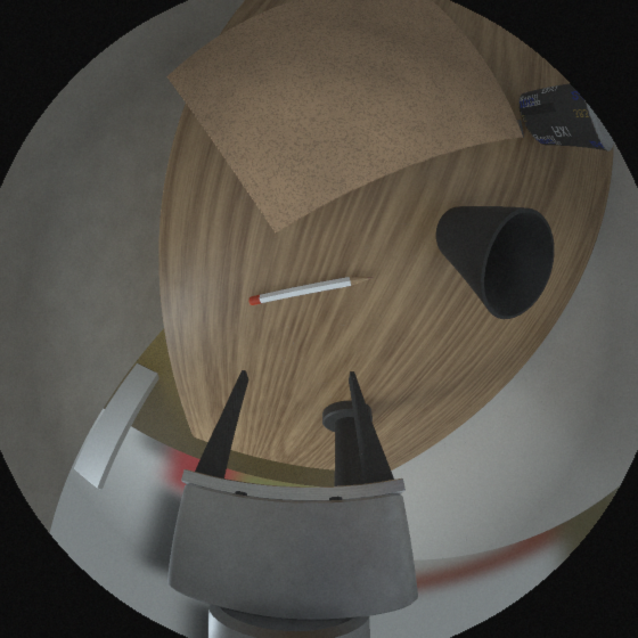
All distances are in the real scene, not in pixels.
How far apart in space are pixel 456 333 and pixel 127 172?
0.788 meters

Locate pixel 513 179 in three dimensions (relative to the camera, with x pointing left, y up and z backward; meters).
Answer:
(-0.223, 0.160, -0.134)

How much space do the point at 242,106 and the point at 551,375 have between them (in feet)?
1.921

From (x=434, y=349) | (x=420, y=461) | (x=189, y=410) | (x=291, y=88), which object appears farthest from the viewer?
(x=420, y=461)

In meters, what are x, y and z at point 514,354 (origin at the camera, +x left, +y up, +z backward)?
(-0.365, -0.067, -0.278)

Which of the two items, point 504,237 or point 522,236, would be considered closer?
point 522,236

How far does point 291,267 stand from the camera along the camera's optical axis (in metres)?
0.216

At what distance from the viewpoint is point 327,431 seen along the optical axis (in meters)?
0.402

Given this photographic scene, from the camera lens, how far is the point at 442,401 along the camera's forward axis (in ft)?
1.130

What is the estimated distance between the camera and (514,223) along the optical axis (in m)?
0.117

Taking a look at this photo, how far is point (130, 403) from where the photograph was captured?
1191mm

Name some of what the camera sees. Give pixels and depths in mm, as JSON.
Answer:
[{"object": "box", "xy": [340, 117], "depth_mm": 100}, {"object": "pencil", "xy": [307, 289], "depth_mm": 219}, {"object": "cup", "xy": [508, 258], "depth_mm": 144}]

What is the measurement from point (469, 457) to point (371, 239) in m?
0.537

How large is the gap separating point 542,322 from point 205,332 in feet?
1.857

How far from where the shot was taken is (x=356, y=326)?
0.832ft

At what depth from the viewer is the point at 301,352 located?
0.918ft

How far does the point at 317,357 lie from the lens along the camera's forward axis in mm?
283

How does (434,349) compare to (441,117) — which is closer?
(441,117)
